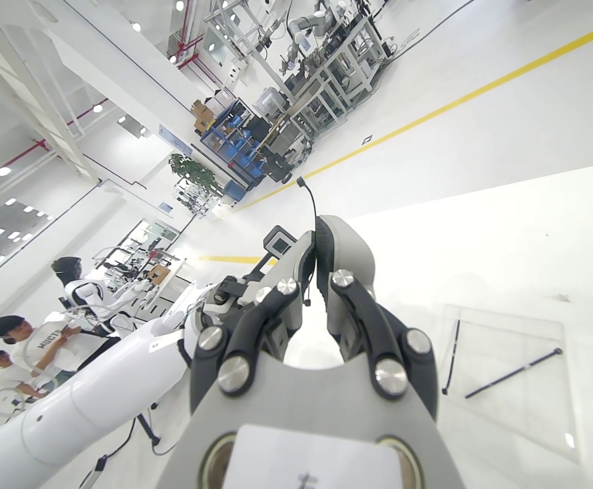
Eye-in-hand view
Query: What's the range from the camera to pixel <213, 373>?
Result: 0.06 m
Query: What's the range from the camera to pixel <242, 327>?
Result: 0.07 m
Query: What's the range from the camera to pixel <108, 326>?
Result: 2.11 m
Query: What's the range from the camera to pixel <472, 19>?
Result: 2.36 m
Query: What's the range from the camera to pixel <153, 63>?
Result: 4.03 m
